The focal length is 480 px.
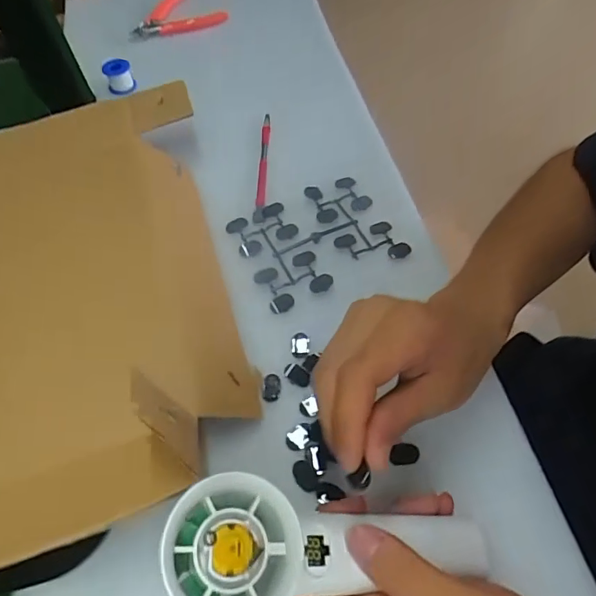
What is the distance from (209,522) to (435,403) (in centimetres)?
11.7

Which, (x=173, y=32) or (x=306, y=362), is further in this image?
(x=173, y=32)

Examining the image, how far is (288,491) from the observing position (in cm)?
29.6

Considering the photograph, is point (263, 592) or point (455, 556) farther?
point (455, 556)

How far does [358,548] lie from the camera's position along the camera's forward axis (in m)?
0.21

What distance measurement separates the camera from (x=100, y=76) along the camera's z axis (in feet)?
1.67

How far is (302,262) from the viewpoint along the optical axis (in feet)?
1.27

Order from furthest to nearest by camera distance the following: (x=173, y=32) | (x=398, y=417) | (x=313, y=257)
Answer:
(x=173, y=32)
(x=313, y=257)
(x=398, y=417)

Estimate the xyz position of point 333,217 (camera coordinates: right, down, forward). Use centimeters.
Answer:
(3.1, -6.9, 40.9)

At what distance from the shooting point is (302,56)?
3.510 ft

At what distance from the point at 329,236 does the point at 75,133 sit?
0.795ft

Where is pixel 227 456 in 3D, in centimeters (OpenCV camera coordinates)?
(-4.5, 10.1, 30.5)

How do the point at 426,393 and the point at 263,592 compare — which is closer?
the point at 263,592

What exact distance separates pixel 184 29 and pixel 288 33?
1.375ft

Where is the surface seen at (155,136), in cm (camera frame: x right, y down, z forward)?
(-12.6, -14.3, 42.5)

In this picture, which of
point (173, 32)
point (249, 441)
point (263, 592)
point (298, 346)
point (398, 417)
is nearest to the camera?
point (263, 592)

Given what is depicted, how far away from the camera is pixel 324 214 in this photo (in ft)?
1.34

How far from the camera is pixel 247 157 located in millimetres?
493

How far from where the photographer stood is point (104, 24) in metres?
0.75

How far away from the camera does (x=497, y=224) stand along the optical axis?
1.174 feet

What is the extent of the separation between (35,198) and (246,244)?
194mm

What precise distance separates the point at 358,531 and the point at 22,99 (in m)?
0.70

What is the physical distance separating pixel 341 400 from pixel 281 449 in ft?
0.38
